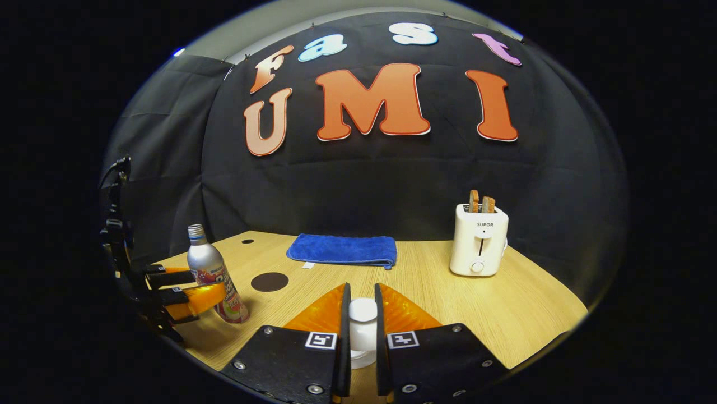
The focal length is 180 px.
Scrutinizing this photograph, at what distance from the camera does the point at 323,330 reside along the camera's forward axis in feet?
0.250

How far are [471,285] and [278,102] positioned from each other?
94.7 cm

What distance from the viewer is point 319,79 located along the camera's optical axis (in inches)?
20.03

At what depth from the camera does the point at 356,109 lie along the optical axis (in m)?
0.511

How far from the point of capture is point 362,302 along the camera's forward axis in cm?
11.5

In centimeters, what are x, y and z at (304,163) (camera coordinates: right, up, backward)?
(-19.9, 18.2, -61.1)

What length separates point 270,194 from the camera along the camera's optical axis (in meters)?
0.688

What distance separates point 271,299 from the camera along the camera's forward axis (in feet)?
0.988

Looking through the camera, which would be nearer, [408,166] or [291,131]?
[408,166]

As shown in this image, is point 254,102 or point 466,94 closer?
point 466,94

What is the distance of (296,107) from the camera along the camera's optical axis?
1.838 ft

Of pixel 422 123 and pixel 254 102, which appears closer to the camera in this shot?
pixel 422 123

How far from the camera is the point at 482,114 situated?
389 mm

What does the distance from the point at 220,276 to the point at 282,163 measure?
1.809ft

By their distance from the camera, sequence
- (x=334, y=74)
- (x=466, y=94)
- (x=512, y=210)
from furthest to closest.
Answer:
1. (x=334, y=74)
2. (x=512, y=210)
3. (x=466, y=94)

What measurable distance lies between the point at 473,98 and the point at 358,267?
0.693 metres

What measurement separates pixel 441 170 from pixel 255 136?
0.759m

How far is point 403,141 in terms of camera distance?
19.84 inches

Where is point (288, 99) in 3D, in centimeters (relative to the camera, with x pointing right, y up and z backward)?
(-28.6, 49.6, -55.9)

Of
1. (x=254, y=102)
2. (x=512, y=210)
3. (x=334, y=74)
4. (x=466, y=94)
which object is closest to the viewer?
(x=466, y=94)

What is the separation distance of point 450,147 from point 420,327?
1.773 feet

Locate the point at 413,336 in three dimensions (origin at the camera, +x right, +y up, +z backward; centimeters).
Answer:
(2.7, -7.1, -6.2)

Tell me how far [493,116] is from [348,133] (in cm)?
49.1
